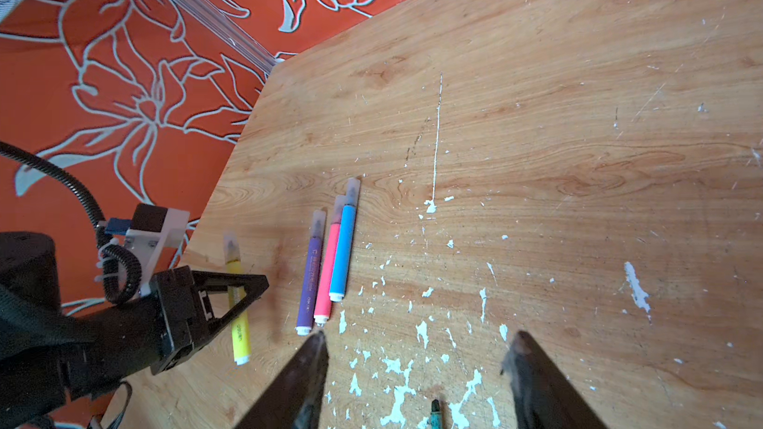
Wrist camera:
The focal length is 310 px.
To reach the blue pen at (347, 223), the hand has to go left.
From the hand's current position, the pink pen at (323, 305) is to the left.
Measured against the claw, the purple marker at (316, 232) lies left.
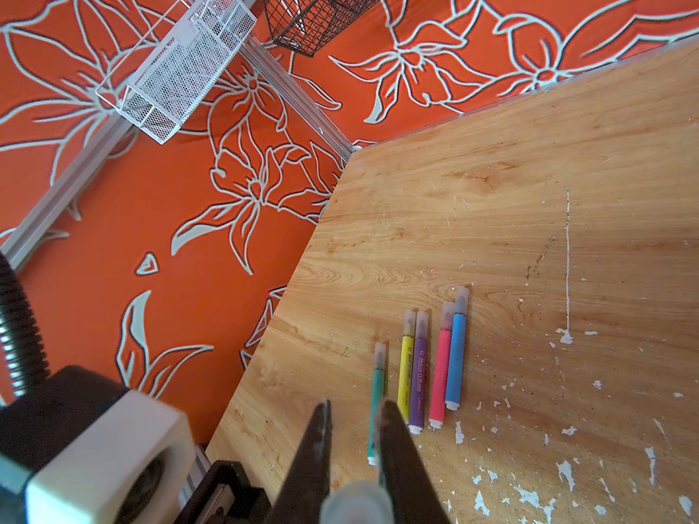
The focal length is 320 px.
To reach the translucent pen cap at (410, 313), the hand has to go right.
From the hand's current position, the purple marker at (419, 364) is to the right.
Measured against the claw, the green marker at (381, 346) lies right.
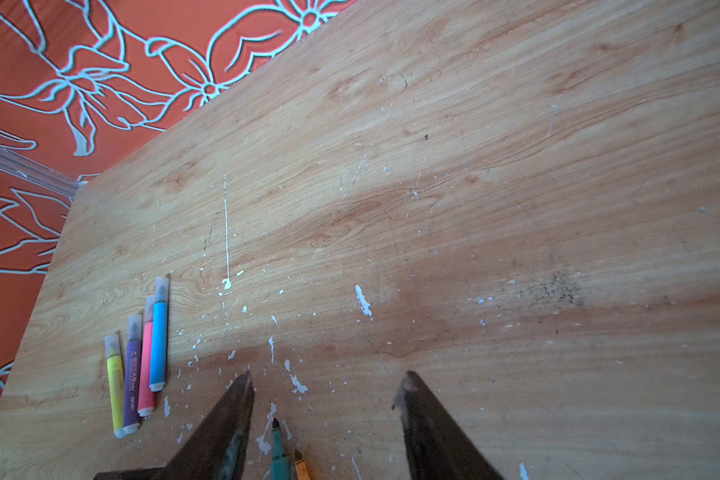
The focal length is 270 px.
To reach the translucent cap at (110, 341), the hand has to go left.
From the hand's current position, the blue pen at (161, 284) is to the left.
